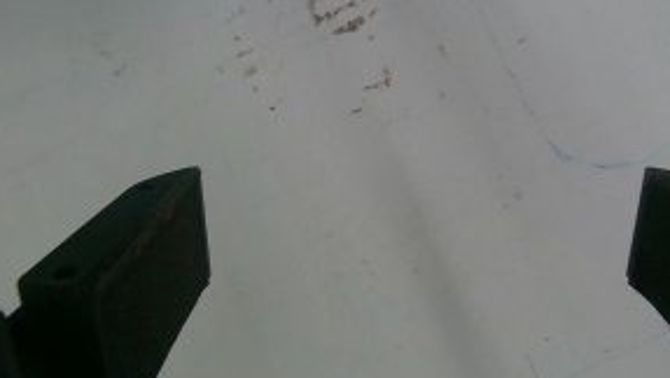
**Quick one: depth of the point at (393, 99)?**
0.243 metres.

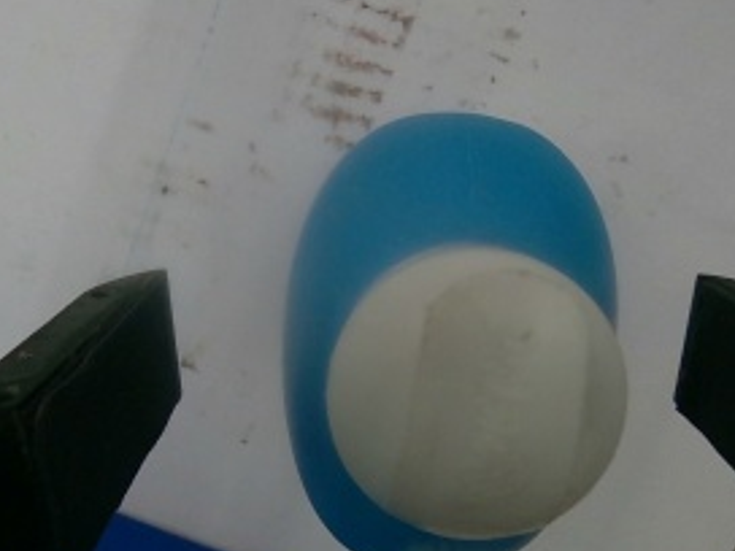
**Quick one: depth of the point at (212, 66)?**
0.242 metres.

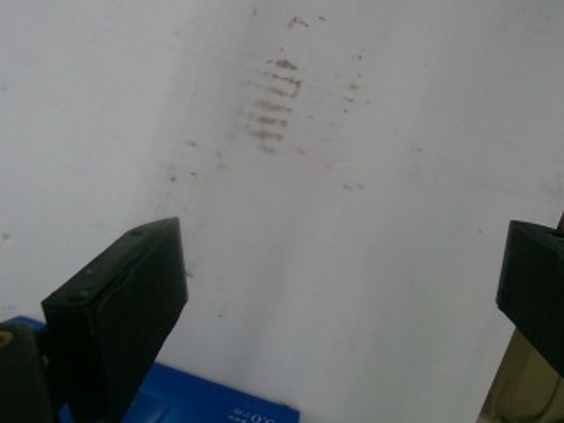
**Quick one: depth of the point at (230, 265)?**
0.308 metres.

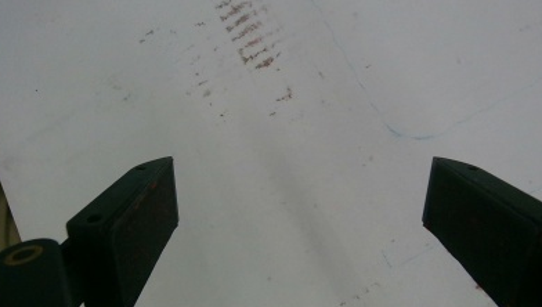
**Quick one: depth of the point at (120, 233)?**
0.065 metres.

